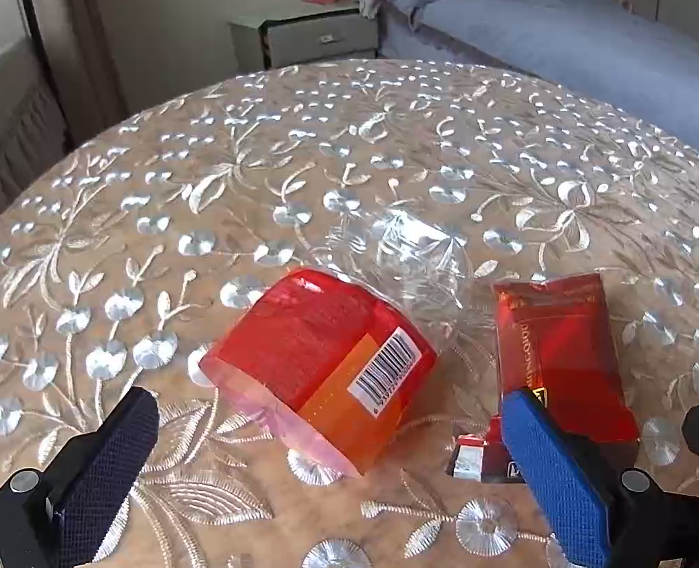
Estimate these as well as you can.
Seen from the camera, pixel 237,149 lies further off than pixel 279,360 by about 0.193 m.
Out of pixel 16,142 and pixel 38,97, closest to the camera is pixel 16,142.
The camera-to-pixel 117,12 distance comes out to 1.169 m.
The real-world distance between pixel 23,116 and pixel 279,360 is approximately 0.921 m.
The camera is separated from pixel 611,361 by 0.133 m.
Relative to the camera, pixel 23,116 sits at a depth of 0.649 m.
